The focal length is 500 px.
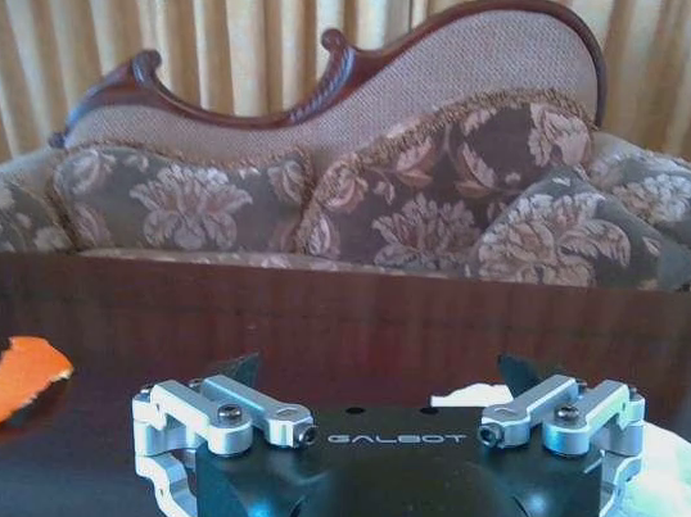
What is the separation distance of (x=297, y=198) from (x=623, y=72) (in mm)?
1442

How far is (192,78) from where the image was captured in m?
2.03

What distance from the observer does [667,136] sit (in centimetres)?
195.5

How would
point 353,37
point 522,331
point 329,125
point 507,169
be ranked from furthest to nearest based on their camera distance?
point 353,37, point 329,125, point 507,169, point 522,331

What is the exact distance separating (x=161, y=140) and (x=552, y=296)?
1.35m

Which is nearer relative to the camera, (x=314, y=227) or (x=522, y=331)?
(x=522, y=331)

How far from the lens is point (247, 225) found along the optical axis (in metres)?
1.38

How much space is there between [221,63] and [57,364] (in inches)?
76.37

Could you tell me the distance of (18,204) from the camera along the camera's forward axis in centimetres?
128.0

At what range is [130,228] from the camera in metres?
1.37

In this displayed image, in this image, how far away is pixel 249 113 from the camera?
2.06m

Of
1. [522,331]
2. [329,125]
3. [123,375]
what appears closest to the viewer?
[123,375]

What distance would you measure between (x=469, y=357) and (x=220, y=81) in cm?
197.2

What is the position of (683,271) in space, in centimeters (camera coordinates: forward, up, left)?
(76.7, -2.0, -52.8)

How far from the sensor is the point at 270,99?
2045 millimetres

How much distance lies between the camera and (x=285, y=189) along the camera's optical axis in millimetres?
1398

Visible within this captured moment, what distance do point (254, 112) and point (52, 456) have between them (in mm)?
1937

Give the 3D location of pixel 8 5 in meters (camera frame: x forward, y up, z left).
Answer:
(1.954, 0.992, 1.318)

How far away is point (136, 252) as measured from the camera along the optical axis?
1357 millimetres

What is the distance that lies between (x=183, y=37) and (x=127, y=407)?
2.00 m

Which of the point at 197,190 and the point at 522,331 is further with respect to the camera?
the point at 197,190

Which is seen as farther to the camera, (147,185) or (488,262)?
(147,185)

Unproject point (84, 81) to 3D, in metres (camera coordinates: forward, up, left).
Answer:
(2.082, 0.740, 1.088)
